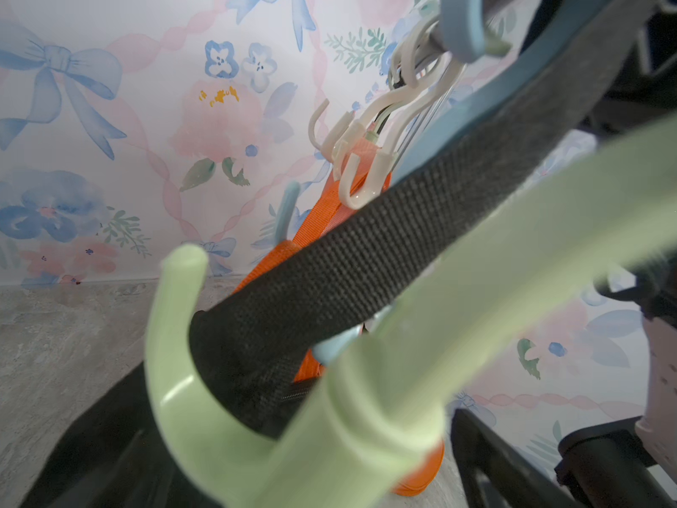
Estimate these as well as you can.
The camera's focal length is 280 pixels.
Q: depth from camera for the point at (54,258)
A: 0.492 meters
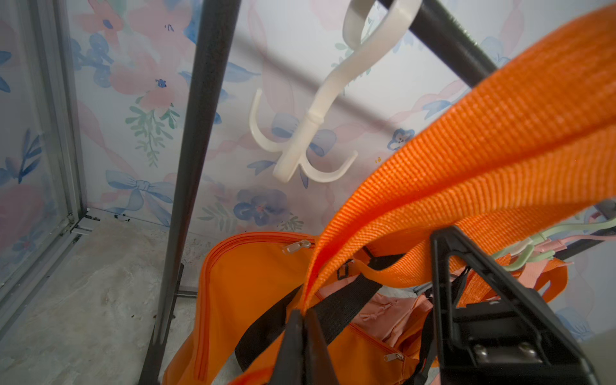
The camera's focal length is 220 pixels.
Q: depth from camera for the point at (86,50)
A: 0.326 meters
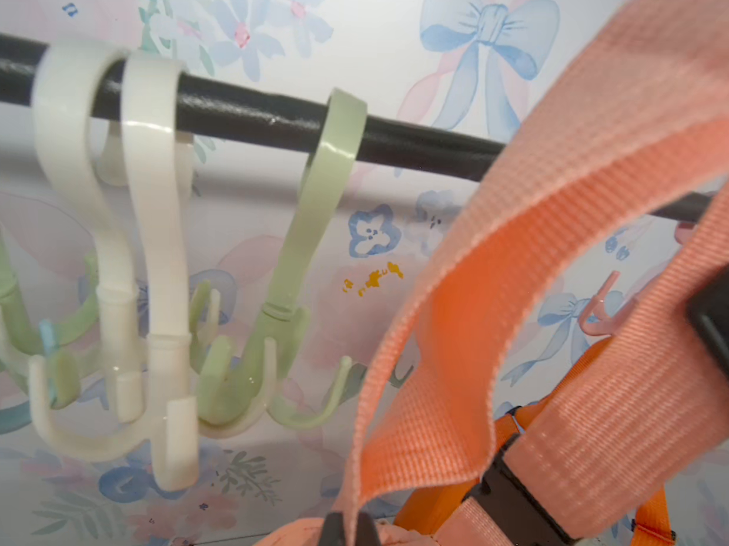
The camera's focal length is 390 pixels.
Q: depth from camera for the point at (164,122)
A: 0.109 meters
